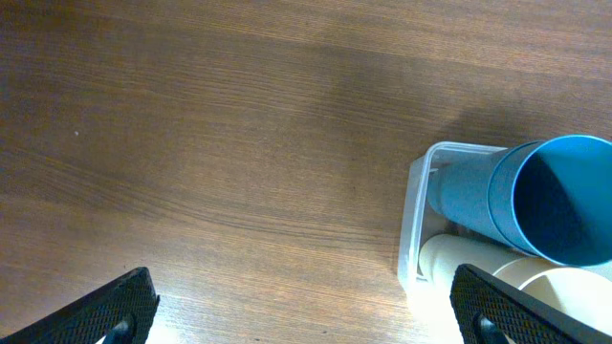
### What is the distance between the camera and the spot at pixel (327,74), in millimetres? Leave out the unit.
428

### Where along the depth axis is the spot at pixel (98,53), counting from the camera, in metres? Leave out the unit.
0.445

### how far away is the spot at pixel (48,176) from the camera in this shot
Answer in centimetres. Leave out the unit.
43.8

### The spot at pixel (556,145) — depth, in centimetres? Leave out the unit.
22.8

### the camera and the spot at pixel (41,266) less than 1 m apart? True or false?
true

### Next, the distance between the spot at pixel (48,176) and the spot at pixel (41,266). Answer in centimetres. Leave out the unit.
12.7

